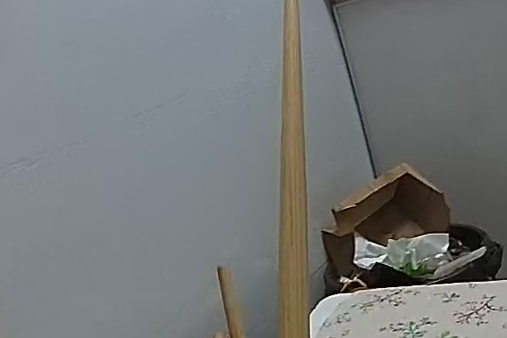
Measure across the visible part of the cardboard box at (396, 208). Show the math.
Real size ~ 21.0 cm
Opposite edges: (323, 241), (440, 190)
Size in the image = sqrt((440 - 323)**2 + (241 - 190)**2) = 128 px
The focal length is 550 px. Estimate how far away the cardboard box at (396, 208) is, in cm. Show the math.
Depth = focal length * real size / size in the image = 550 * 21.0 / 128 = 90.2 cm
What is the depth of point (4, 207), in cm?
44.4
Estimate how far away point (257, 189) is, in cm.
76.6
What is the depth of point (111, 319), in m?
0.54
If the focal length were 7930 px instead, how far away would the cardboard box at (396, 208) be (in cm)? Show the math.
Depth = focal length * real size / size in the image = 7930 * 21.0 / 128 = 1301.0 cm
